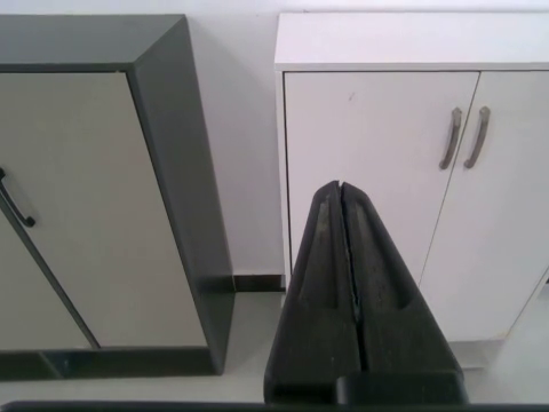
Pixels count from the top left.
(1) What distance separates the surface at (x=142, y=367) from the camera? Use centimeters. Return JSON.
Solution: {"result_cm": 89.2}
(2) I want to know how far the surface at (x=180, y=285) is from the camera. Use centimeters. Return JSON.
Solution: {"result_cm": 67.6}
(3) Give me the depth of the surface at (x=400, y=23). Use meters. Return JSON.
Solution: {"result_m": 0.541}
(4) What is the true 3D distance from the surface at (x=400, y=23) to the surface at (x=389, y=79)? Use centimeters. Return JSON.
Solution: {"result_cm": 17.6}
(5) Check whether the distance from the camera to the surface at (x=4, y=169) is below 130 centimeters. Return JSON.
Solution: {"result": true}
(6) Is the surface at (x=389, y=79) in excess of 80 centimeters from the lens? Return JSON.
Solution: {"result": false}
